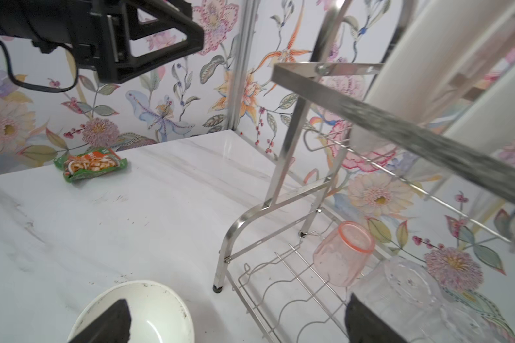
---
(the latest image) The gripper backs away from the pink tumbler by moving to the left.
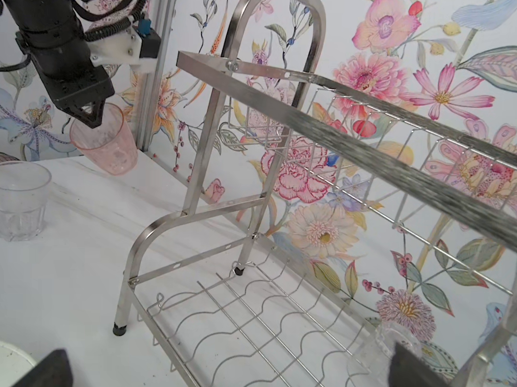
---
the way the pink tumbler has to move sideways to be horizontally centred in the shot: right.
